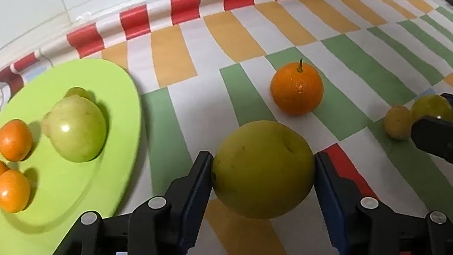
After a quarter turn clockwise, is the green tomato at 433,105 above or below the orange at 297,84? below
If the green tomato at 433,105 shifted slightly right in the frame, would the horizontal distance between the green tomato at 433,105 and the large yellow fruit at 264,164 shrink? no
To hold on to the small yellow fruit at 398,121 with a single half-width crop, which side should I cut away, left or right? left
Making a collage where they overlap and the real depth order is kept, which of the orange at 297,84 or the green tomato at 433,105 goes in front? the green tomato
